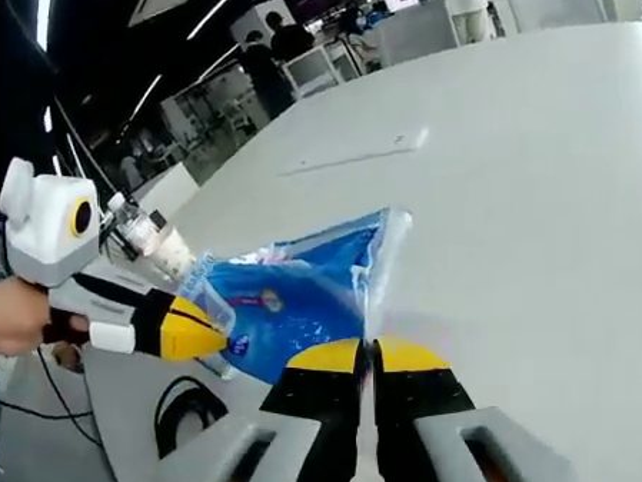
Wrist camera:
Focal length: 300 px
Q1. What's the depth of the spot at (552,150) in this frame?
A1. Roughly 0.22 meters

Q2. From the camera's point of view, is the spot at (393,42) or the spot at (269,97) farther away?
A2. The spot at (269,97)

Q3. Which one is deeper in the image, the spot at (336,82) or the spot at (335,96)?
A3. The spot at (336,82)

Q4. How far apart, point to point, are the spot at (496,63) and the spot at (269,97)?
A4. Roughly 3.48 meters

Q5. Is the spot at (496,63) less than 0.2 meters away from where the picture was taken? Reply YES or NO.
A5. NO

